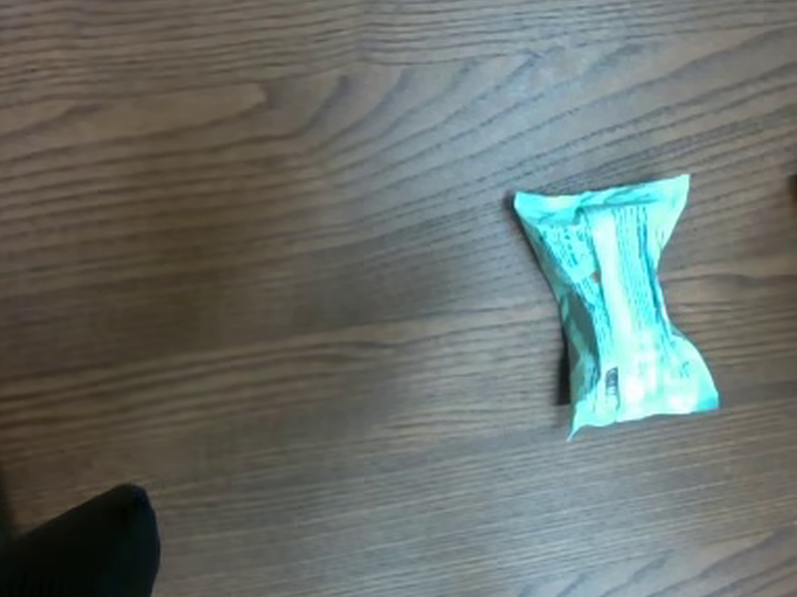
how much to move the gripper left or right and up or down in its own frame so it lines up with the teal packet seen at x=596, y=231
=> You'd move 48 mm to the right and 52 mm down.
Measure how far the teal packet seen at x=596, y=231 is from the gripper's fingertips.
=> Around 252 mm, I'd say.
